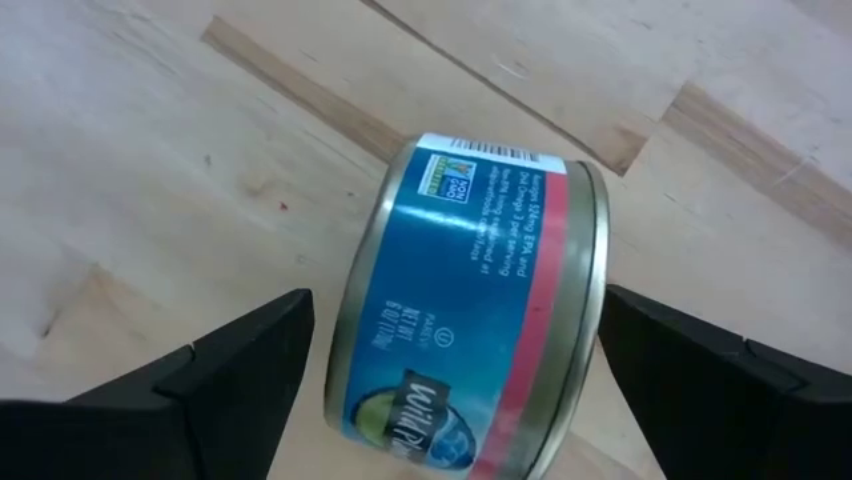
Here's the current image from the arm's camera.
the tuna can depth: 77 mm
